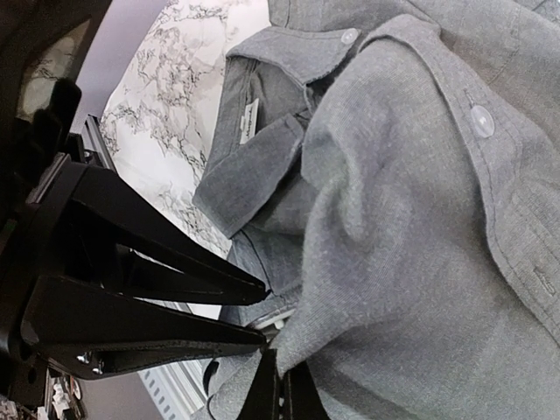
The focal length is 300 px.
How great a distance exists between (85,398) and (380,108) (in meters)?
0.61

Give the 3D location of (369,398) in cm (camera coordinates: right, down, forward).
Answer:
(3.9, 7.7, 10.1)

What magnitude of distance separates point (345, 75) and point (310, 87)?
0.254 feet

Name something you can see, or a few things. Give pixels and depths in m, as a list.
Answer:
- white neck label (248, 122): 0.221 m
- shirt (411, 219): 0.090 m

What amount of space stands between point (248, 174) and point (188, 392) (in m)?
0.21

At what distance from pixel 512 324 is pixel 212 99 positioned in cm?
27.5

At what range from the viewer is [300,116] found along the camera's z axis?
0.18 metres

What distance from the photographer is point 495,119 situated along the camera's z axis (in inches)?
3.39

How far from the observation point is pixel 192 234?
25.1 cm

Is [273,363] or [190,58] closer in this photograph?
[273,363]

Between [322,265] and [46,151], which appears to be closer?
[46,151]

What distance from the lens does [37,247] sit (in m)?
0.07

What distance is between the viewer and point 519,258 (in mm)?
98

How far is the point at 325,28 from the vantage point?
176mm

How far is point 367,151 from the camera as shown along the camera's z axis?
8.2 cm

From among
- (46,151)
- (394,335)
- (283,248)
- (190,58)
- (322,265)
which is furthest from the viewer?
(190,58)

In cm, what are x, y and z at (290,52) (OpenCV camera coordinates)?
(1.2, -10.1, 17.9)

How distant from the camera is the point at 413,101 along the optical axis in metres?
0.09
